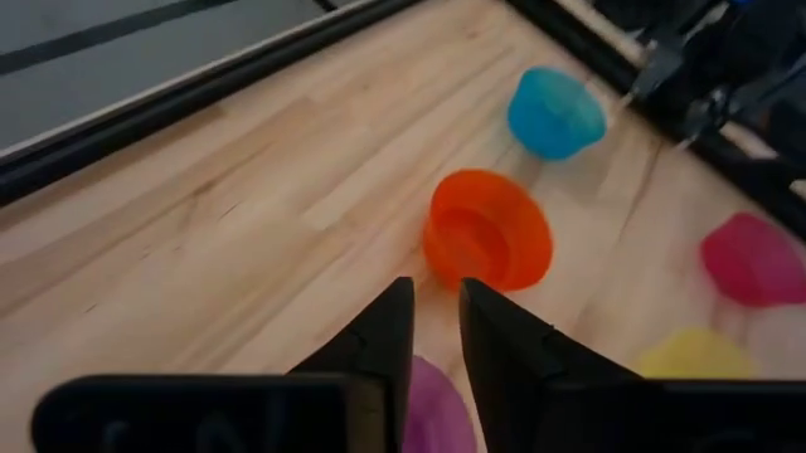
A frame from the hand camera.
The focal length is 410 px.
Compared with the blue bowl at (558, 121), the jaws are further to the left in the image.
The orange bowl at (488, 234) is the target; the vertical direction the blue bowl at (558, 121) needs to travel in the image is down.
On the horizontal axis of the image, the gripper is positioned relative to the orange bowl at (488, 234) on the left.
